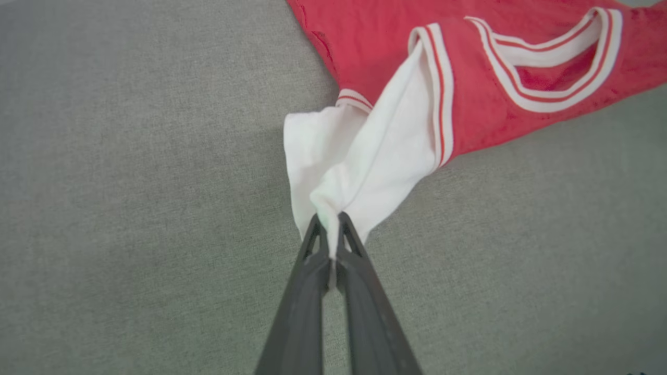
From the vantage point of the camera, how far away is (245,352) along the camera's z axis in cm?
15.5

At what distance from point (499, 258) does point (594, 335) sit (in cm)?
11.1

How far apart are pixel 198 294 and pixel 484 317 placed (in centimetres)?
19.8

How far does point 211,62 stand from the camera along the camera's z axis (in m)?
0.215

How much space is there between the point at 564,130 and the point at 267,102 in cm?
27.0

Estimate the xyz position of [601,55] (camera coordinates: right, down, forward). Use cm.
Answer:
(21.5, -9.8, 19.4)

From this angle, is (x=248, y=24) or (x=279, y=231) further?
(x=248, y=24)

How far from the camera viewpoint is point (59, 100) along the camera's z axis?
194mm

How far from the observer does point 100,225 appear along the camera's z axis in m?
0.165

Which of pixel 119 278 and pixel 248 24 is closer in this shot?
pixel 119 278

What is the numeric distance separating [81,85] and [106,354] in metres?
0.203

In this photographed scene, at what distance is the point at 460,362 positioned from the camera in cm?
17.4

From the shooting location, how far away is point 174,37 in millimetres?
224

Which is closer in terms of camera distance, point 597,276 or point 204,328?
point 204,328

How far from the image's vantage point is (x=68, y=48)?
21.3cm

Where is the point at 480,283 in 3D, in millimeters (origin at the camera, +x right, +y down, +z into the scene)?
(108, 77, 186)

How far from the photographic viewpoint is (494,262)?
190 mm

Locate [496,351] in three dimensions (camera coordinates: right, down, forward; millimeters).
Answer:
(118, 126, 180)

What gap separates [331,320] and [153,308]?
111 millimetres

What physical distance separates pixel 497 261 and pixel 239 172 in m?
0.204

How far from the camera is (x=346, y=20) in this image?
0.230 m
